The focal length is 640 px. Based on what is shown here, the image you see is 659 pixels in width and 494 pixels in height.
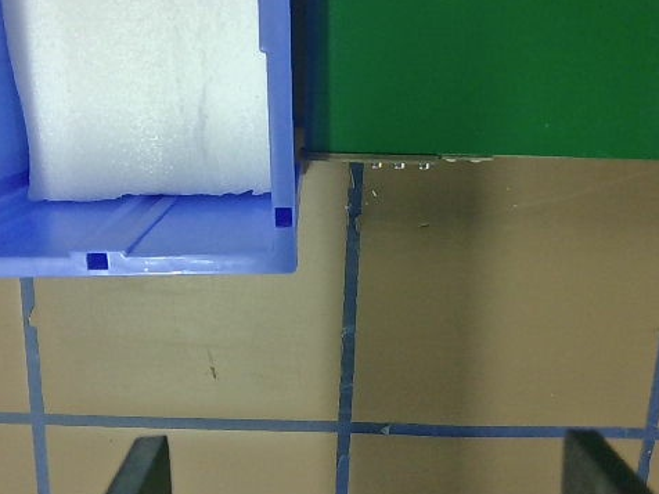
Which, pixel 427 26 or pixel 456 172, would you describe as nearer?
pixel 427 26

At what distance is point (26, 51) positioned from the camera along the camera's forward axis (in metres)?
0.387

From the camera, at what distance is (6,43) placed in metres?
0.390

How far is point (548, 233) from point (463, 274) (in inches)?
2.68

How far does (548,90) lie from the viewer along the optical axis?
1.197 feet

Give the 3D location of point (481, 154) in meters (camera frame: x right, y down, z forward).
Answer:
(0.088, -0.054, 0.372)

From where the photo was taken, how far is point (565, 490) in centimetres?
14.8

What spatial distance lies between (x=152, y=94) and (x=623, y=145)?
0.285 m

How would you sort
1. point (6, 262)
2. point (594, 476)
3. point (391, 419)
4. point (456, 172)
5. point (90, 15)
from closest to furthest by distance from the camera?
point (594, 476) < point (6, 262) < point (90, 15) < point (456, 172) < point (391, 419)

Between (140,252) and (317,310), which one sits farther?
(317,310)

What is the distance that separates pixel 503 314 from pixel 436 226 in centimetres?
8.7

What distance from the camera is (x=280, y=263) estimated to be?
0.324m

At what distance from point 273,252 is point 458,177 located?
0.186 m

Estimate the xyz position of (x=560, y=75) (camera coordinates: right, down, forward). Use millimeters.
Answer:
(130, -97, 363)

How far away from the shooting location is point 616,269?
0.478 meters

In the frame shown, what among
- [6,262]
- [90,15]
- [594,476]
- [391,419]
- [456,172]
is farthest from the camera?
[391,419]

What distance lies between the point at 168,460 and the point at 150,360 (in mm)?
361

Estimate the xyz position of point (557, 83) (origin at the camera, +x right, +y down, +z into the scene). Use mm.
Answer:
(129, -93, 364)

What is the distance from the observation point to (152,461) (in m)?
0.134

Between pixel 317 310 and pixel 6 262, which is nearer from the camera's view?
pixel 6 262

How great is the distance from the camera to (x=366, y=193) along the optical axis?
18.01 inches

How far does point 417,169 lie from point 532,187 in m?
0.083

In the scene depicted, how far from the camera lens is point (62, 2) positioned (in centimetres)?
38.0
